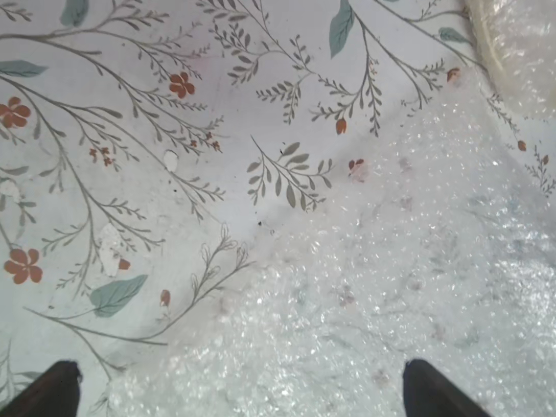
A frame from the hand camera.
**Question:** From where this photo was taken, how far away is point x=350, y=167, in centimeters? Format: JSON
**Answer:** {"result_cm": 22.8}

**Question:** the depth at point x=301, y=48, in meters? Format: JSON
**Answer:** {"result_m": 0.213}

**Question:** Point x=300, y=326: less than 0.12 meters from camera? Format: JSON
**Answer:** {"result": false}

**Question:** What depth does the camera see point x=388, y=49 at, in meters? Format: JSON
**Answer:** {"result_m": 0.231}

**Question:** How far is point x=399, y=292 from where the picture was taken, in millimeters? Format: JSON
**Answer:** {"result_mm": 244}

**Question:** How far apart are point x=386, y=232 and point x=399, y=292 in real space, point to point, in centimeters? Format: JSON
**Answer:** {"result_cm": 3.9}

